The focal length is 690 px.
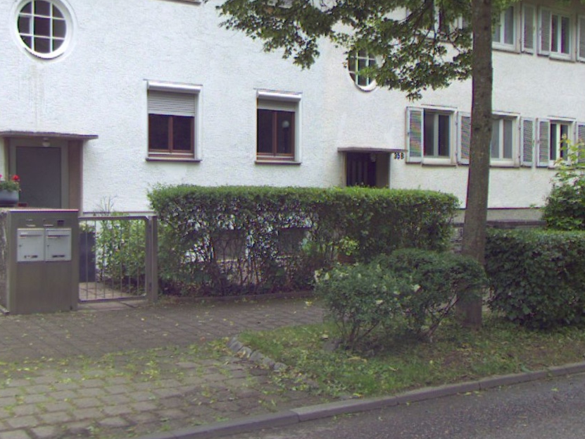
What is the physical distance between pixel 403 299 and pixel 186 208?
380 centimetres

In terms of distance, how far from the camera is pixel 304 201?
1062 centimetres

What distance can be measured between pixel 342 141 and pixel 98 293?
7316 millimetres

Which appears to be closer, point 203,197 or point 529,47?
point 203,197

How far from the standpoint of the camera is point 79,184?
37.7ft

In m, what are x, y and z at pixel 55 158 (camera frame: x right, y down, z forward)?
(-4.05, -1.01, 11.44)

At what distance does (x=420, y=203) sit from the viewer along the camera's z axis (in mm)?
12212

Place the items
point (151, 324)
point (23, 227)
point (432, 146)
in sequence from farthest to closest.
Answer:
1. point (432, 146)
2. point (23, 227)
3. point (151, 324)

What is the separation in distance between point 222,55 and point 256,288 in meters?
4.99

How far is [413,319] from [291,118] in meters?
7.87

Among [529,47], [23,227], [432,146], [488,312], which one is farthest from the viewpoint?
[529,47]

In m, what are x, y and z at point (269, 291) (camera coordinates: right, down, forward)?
(-0.37, 1.03, 10.40)

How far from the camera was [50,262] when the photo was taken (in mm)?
8248

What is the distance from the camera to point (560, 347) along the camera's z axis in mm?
7514

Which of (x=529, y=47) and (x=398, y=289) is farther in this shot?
(x=529, y=47)

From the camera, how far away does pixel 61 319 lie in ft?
25.8

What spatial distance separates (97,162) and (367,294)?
7011 mm

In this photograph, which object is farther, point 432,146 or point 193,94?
point 432,146

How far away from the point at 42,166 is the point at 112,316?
4.56 metres

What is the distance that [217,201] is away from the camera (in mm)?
9778

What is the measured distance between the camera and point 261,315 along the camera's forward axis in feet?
27.7

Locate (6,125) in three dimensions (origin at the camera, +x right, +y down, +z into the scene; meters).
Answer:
(-4.63, -1.47, 10.65)

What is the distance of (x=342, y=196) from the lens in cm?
1122
